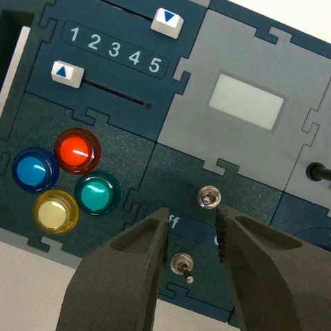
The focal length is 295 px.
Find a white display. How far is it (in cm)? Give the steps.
Location: (247, 101)
Opposite edges: (214, 89), (277, 115)
Span in pixels = sqrt((277 - 214)**2 + (115 - 89)**2) = 68 px
Physical span ~ 4.9 cm
Distance = focal length * physical span / span in pixels = 295 * 4.9 / 68 = 21.3 cm
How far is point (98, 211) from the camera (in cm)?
20.9
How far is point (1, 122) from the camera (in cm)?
20.9
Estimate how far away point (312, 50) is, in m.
0.21
